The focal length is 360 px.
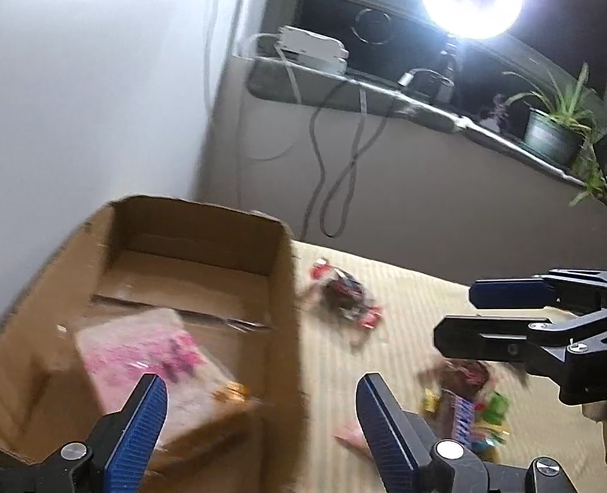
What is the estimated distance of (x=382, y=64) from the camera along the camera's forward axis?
1450 mm

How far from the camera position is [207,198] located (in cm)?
75.1

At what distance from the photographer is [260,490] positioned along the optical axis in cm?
17.2

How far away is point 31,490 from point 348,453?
0.689 feet

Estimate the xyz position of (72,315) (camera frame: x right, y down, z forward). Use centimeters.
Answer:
(-17.4, 4.9, 22.6)

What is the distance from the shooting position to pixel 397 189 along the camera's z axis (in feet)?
2.38

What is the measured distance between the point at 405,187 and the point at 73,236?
0.63 metres

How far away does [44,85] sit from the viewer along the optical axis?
164 mm

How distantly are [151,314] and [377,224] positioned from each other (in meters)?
0.60

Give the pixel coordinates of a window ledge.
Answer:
(385, 96)

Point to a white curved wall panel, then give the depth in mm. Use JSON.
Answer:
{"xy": [34, 102], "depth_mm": 159}

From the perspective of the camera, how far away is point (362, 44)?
1.35 m

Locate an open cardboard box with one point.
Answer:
[281,307]

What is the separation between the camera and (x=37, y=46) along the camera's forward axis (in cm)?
14.2

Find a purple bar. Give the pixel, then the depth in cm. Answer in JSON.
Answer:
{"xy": [461, 412], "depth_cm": 23.9}

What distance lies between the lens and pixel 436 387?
293 mm

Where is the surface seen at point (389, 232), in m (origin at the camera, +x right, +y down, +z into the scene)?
(0.187, -0.033, 0.771)

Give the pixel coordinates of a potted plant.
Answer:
(554, 126)

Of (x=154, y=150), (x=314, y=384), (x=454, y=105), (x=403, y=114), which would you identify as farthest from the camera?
(x=454, y=105)

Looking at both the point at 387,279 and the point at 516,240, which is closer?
the point at 387,279

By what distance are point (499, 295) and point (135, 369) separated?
0.23 metres
